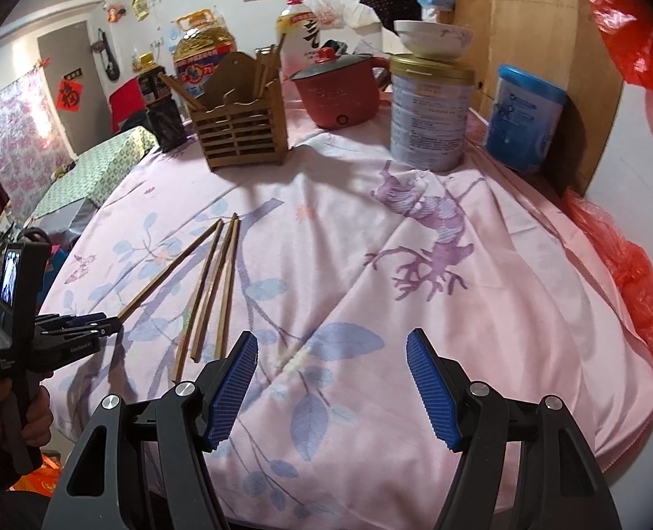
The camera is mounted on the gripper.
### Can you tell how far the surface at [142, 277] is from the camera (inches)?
11.6 inches

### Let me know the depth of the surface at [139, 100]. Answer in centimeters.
185.7 centimeters

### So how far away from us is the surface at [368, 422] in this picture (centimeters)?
17.8 centimeters

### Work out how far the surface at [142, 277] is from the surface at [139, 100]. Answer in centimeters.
279.1 centimeters

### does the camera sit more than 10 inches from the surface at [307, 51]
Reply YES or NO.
YES

